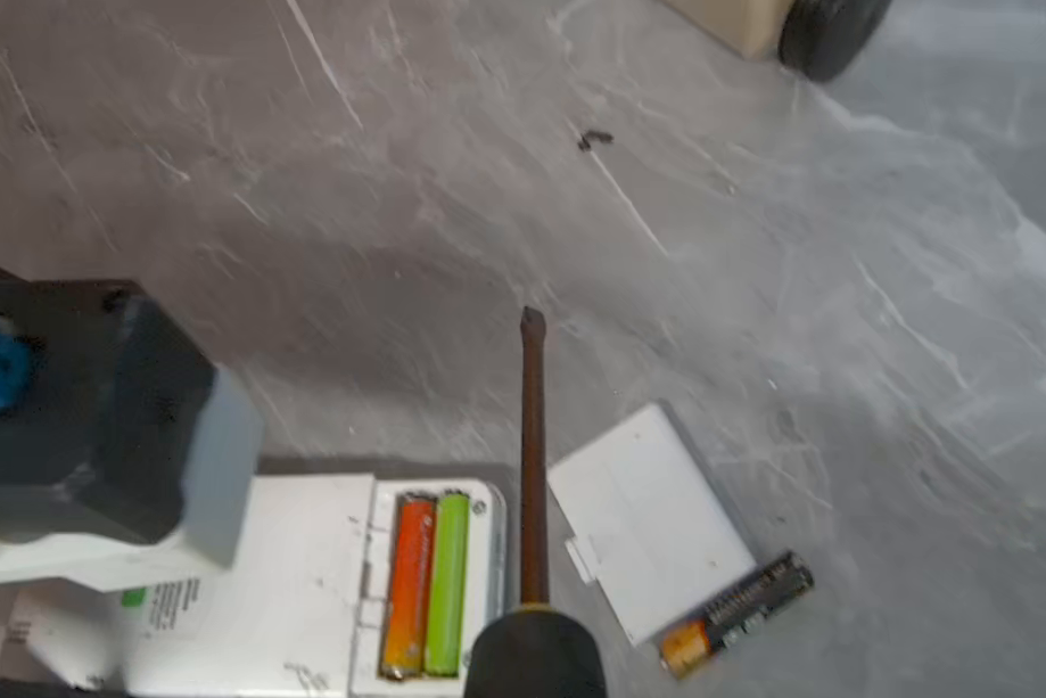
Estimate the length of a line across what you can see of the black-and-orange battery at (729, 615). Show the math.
Actual span ≈ 4.3 cm
Endpoints: (662, 663), (804, 564)
Span in pixels = √((804 - 662)² + (663 - 564)²) = 173 px
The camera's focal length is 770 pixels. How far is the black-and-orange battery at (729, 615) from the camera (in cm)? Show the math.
Depth = focal length · actual span / span in pixels = 770 · 4.3 / 173 = 19.1 cm
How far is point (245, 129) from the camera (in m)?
0.30
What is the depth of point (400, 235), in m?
0.27
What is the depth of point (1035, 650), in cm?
18.8
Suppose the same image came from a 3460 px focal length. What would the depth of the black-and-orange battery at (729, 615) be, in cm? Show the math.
Depth = focal length · actual span / span in pixels = 3460 · 4.3 / 173 = 86.0 cm
